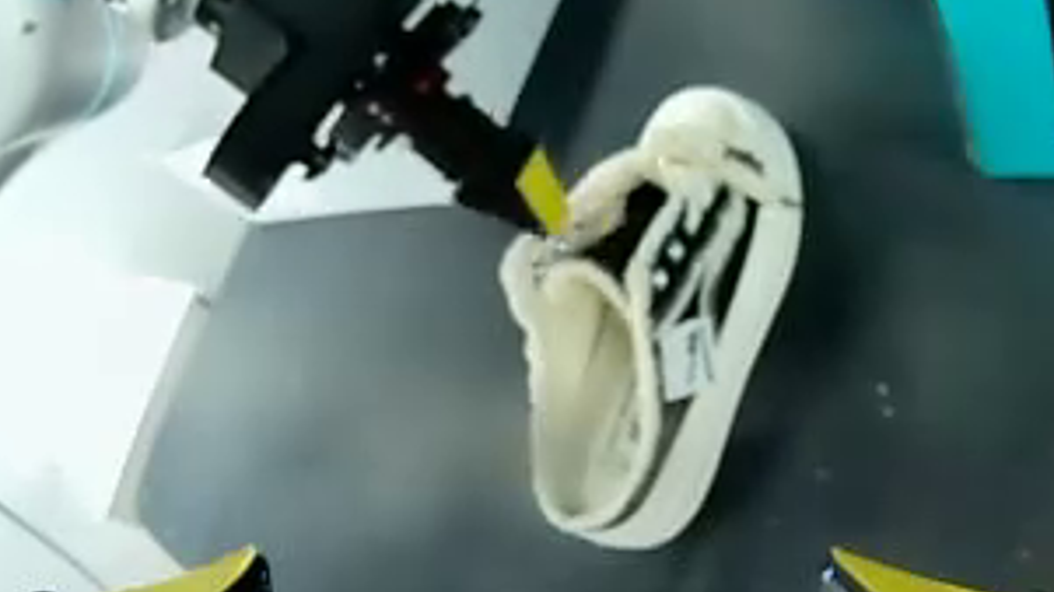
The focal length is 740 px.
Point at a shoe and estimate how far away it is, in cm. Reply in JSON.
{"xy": [642, 310], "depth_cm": 31.9}
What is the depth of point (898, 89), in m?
0.387
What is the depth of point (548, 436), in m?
0.368
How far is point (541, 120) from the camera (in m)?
0.574
